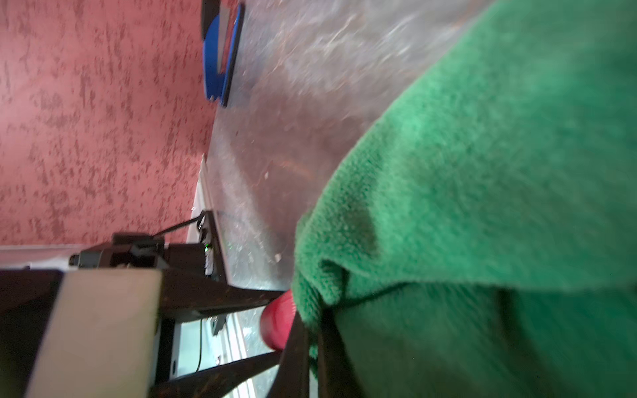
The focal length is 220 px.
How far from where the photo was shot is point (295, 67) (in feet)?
0.655

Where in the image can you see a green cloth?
[483,173]

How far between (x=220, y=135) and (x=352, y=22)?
0.351 meters

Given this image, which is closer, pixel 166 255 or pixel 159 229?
pixel 166 255

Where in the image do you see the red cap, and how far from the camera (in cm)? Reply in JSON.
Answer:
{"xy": [276, 320], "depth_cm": 12.8}

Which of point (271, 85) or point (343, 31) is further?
point (271, 85)

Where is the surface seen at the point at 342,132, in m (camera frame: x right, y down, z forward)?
(0.018, -0.036, 0.141)

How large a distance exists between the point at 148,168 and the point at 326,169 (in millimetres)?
572

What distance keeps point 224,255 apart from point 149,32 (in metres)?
0.426

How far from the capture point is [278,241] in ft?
0.649

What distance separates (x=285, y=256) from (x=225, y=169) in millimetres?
244

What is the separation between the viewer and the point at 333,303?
0.269 feet

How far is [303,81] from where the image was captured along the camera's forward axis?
186 mm

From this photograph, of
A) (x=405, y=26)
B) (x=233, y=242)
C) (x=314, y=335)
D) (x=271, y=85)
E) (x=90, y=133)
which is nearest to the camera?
(x=314, y=335)

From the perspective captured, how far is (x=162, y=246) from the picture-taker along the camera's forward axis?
12.49 inches

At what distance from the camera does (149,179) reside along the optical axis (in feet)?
1.827

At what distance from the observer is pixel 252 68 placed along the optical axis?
300mm

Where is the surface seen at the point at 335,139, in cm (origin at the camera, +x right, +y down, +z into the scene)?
(1.4, -3.4, 14.5)

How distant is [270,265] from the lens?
0.206 meters
